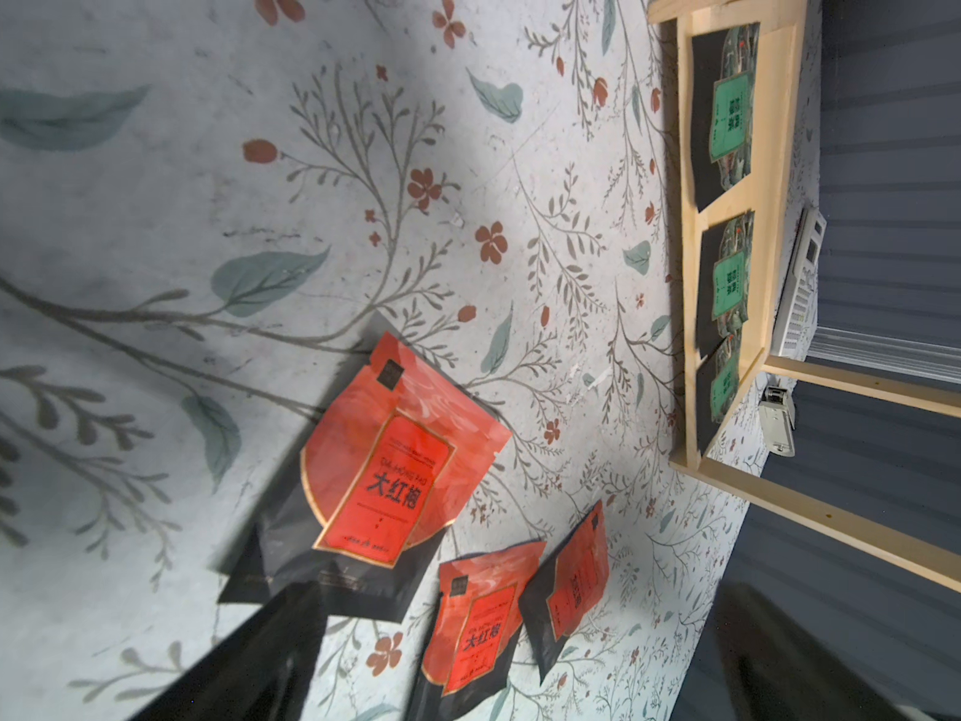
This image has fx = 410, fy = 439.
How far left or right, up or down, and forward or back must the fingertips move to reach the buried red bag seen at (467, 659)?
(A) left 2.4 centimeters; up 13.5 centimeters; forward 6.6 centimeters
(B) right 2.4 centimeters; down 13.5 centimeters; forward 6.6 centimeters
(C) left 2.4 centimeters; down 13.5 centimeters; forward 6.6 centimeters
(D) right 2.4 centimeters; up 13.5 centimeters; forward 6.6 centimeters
C

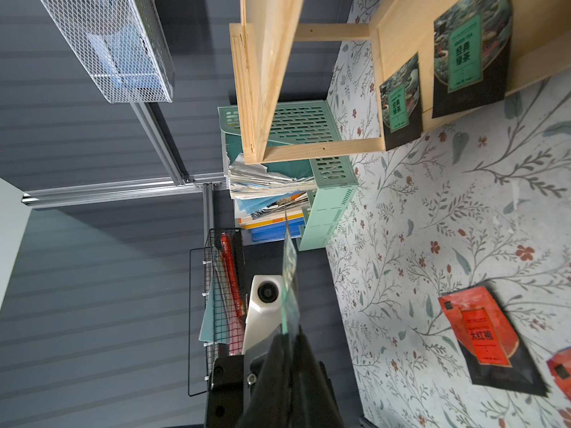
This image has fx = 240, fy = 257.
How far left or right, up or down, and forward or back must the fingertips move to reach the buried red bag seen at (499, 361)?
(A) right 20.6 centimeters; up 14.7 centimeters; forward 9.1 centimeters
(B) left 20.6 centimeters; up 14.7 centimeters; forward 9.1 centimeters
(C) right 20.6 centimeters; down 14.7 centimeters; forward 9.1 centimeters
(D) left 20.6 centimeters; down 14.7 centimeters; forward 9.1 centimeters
C

